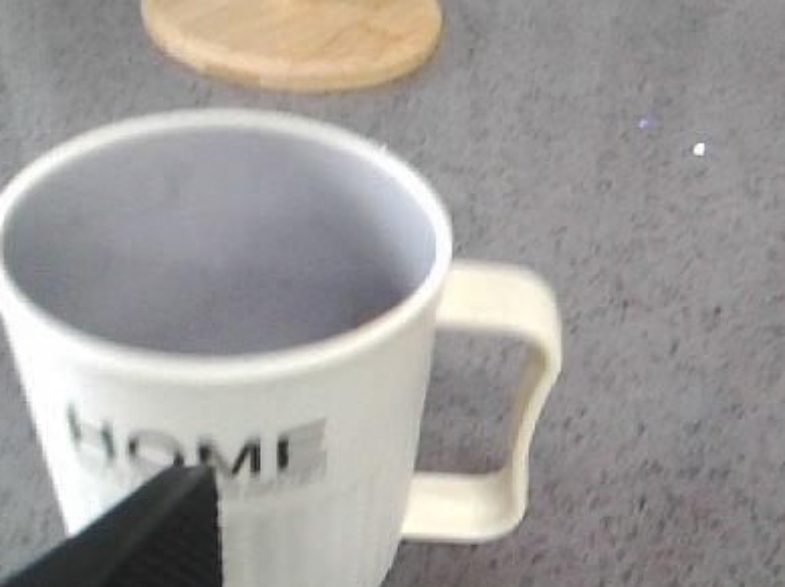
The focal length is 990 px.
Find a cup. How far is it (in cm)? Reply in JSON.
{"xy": [225, 287], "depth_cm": 24.3}
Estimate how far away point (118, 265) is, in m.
0.220
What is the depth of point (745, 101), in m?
0.457
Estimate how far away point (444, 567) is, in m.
0.249
